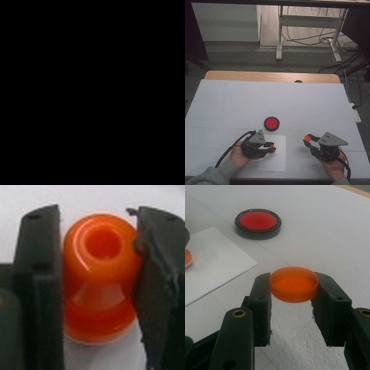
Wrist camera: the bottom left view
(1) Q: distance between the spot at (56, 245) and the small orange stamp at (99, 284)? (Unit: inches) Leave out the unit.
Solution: 0.7
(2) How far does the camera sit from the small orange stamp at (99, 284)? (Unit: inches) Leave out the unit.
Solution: 3.9
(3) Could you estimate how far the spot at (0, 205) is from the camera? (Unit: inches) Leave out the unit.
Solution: 5.5
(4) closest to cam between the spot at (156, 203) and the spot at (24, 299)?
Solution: spot at (24, 299)
